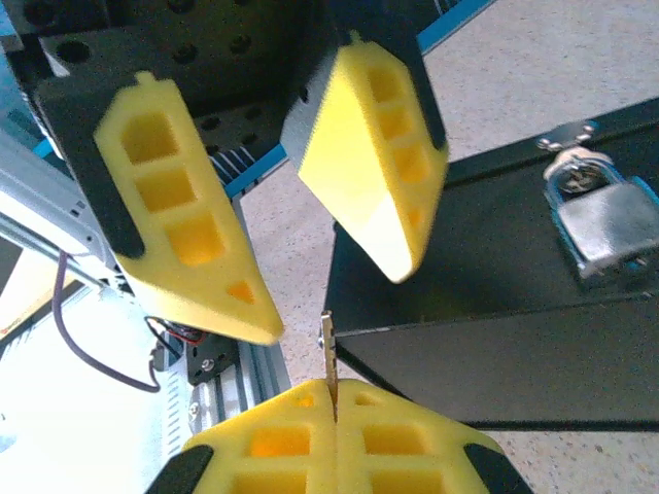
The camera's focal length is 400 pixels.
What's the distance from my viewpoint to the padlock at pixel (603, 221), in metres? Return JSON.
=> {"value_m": 0.128}
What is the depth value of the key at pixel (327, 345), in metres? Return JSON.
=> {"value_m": 0.096}
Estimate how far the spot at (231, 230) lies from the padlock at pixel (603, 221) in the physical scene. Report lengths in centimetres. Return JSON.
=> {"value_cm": 11.7}
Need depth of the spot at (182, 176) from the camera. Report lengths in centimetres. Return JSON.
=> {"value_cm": 8.7}
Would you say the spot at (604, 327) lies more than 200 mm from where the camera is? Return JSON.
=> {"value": false}
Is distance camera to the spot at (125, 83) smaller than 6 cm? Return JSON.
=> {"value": false}
